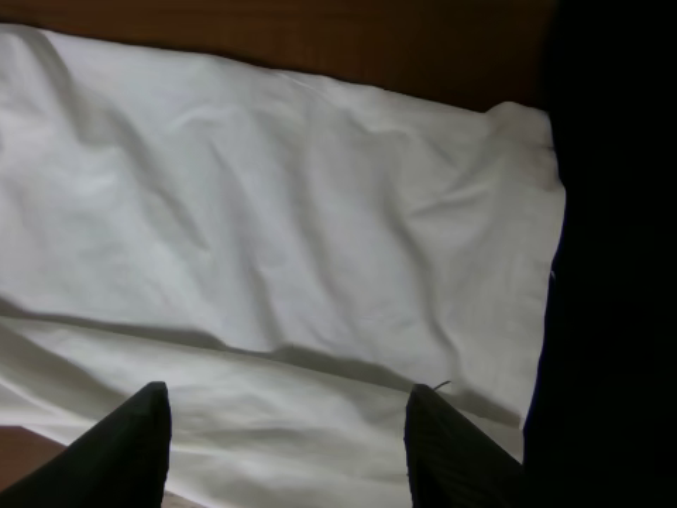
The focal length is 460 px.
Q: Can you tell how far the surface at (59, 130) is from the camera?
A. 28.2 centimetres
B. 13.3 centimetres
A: A.
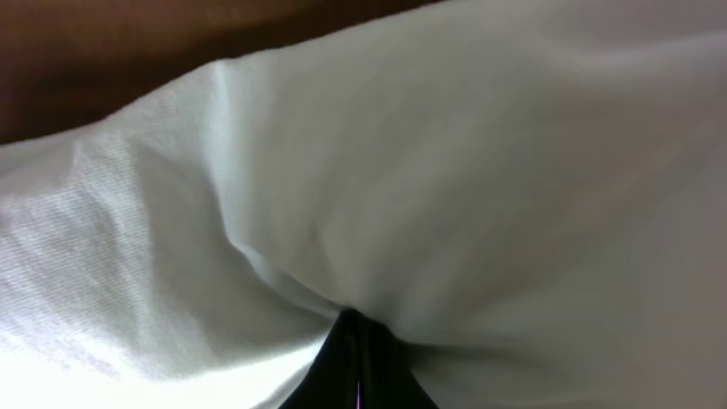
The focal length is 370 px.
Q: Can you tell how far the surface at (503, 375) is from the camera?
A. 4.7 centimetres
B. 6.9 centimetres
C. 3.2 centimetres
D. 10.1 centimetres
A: D.
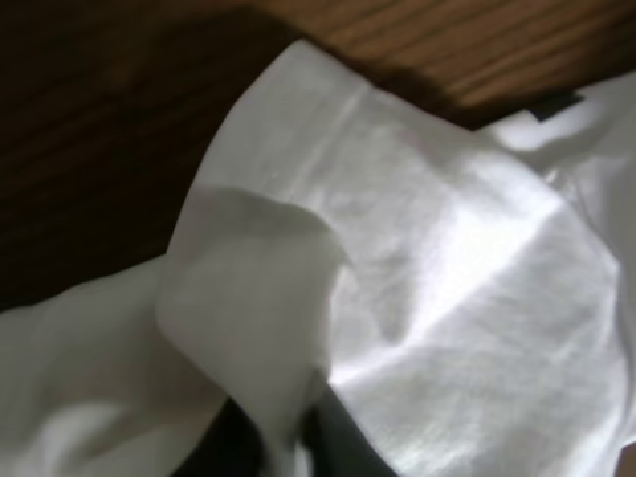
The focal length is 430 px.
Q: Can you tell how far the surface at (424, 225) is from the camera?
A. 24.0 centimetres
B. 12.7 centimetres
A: B.
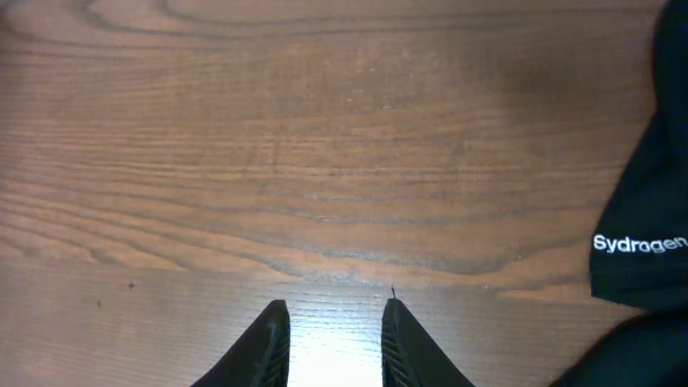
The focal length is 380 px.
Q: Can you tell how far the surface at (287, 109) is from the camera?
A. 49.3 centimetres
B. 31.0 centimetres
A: B.
